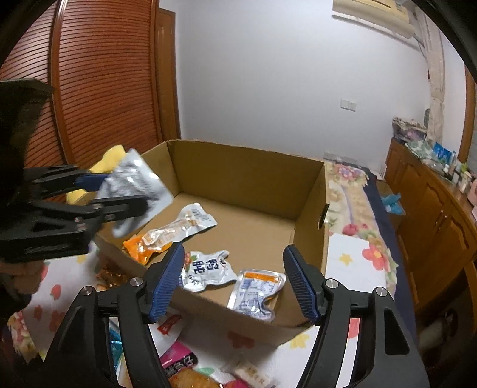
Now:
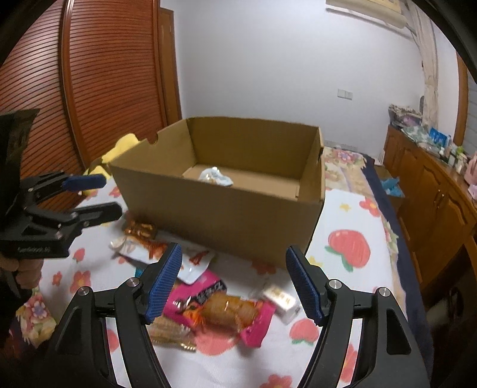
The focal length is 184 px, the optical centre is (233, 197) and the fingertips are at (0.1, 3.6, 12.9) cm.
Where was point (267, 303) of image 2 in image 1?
[238, 384]
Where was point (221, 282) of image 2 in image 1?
[191, 355]
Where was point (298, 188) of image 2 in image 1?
[294, 232]
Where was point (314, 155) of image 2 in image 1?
[317, 196]
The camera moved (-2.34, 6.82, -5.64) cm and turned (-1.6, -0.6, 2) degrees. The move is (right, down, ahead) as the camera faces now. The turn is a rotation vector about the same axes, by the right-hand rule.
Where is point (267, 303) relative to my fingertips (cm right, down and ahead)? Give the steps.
Same point in image 1: (238, 384)
Lens distortion: too large to triangulate
Depth by eye ≈ 17.5 cm
Right of the camera ≈ 3.7 cm
Down from the camera ≈ 11.6 cm
Offset = (right, down, depth) - fingertips = (3.7, 11.6, 17.5) - (0.1, 3.6, 12.9) = (3.6, 8.0, 4.6) cm
Is that point where the fingertips would close? no
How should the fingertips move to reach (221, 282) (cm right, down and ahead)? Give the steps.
Same point in image 1: (191, 355)
Lens distortion: too large to triangulate
Depth by eye ≈ 20.3 cm
Right of the camera ≈ -1.5 cm
Down from the camera ≈ 10.1 cm
Offset = (right, down, depth) - fingertips = (-1.5, 10.1, 20.3) - (0.1, 3.6, 12.9) = (-1.6, 6.5, 7.4) cm
Is that point where the fingertips would close? no
